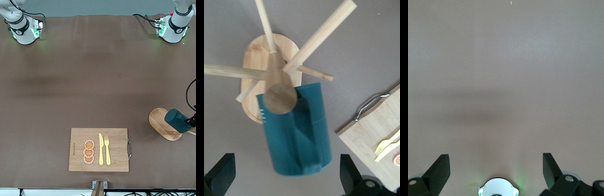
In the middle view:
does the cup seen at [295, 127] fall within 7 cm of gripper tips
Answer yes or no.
Yes.
